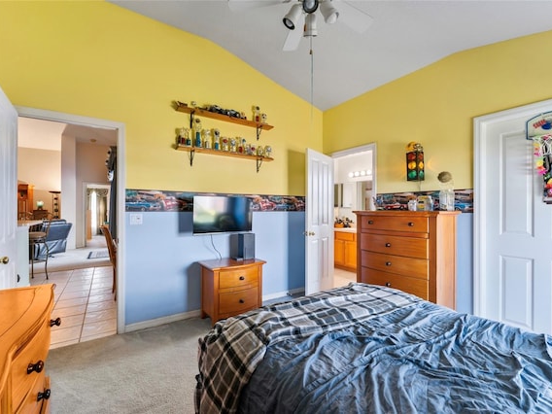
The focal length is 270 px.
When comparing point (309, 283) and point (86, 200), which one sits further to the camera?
point (86, 200)

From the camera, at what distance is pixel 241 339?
1139 millimetres

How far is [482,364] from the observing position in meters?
0.99

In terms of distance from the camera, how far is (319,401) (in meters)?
0.80

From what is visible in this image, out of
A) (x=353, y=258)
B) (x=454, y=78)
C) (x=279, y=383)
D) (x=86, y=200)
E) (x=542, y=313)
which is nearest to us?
(x=279, y=383)

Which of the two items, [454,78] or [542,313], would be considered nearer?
[542,313]

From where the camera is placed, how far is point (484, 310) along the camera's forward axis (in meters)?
2.59

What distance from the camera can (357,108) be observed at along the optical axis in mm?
3668

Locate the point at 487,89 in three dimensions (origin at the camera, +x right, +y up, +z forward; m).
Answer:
(1.98, 1.10, 2.49)

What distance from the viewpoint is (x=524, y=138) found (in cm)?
237

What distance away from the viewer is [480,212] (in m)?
2.58

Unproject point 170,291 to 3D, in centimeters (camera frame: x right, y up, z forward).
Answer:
(-117, -93, 295)

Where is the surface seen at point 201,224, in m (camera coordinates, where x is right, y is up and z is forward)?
(-0.82, -0.19, 2.94)

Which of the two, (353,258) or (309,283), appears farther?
(353,258)

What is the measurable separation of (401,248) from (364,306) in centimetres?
133

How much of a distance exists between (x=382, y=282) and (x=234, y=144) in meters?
2.31

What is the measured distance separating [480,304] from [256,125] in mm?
3140

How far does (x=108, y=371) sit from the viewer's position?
2029 mm

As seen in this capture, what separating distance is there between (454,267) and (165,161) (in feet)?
10.4

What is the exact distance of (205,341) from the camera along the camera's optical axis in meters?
1.27

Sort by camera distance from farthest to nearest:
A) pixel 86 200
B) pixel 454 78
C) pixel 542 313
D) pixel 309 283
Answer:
pixel 86 200, pixel 309 283, pixel 454 78, pixel 542 313

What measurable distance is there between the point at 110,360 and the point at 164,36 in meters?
3.19

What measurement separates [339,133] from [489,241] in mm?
2277
